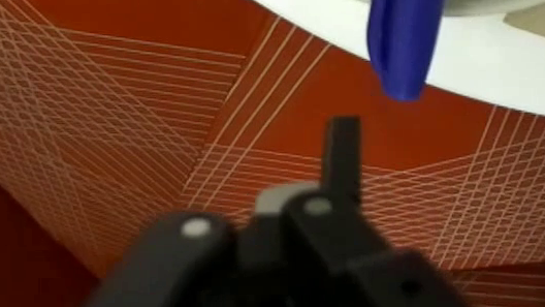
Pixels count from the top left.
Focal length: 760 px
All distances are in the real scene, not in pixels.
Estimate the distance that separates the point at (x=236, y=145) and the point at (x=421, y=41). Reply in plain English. 22.2 in or so.
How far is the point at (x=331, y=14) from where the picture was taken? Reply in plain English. Roughly 12.3 in from the viewpoint.
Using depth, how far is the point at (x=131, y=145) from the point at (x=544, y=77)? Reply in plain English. Straight line: 21.7 in.
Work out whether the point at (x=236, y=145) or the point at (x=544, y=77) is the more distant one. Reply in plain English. Looks like the point at (x=236, y=145).
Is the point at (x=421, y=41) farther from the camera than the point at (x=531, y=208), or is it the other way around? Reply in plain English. My answer is the point at (x=531, y=208).
